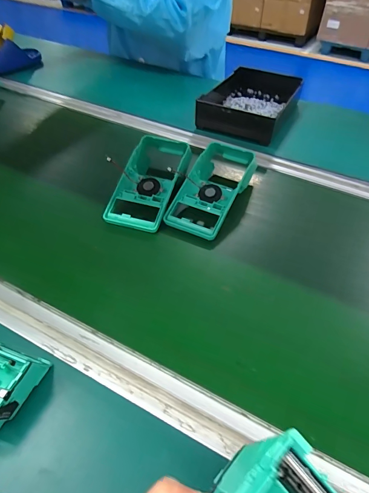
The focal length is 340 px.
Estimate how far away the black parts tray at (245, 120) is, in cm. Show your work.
Edges: (201, 95), (289, 117)
Actual size ≈ 19.6 cm
Size in the image = sqrt((289 - 201)^2 + (117 - 95)^2) = 91 px
Distance = focal length * actual size / size in the image = 340 * 19.6 / 91 = 73.2 cm
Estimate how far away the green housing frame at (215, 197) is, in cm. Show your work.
Edges: (236, 147), (185, 232)
Actual size ≈ 15.1 cm
Size in the image = sqrt((236 - 185)^2 + (232 - 147)^2) = 99 px
Distance = focal length * actual size / size in the image = 340 * 15.1 / 99 = 51.9 cm
